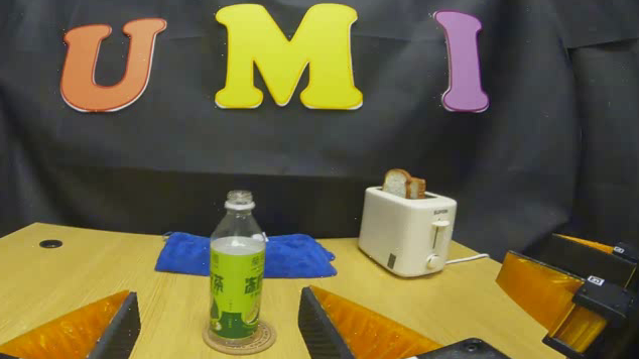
please estimate depth for pixel (51, 356)
In cm, please. No need to be exact. Spell it out.
six centimetres

camera to pixel (298, 30) distance pls
In cm, please. No need to be exact. Spell it out.
sixty-seven centimetres

What distance separates pixel (316, 200) from the camera? In cm, please. No need to be exact. Spell it out.
seventy-three centimetres

Estimate depth: pixel (458, 216). In cm, please. No need to be exact. Spell it out.
seventy-nine centimetres

